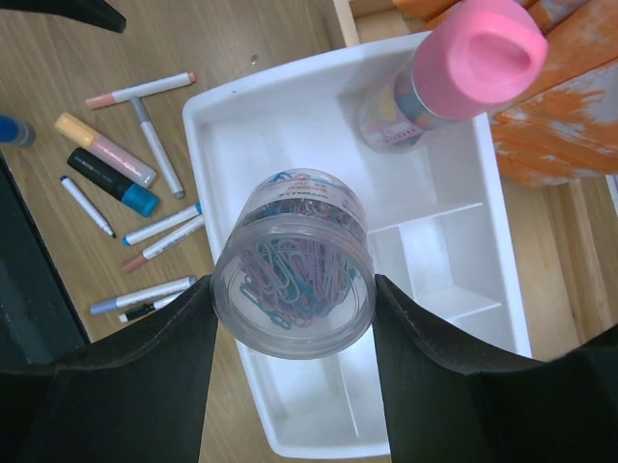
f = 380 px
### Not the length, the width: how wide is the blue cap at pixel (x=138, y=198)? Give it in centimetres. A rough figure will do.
roughly 3 centimetres

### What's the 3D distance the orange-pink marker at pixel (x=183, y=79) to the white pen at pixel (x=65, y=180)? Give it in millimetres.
175 millimetres

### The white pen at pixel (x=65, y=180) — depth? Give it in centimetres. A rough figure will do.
Somewhere near 42 centimetres.

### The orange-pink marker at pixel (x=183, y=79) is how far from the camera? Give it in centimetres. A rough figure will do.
I'd estimate 43 centimetres.

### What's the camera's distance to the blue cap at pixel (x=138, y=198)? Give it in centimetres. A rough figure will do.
43 centimetres.

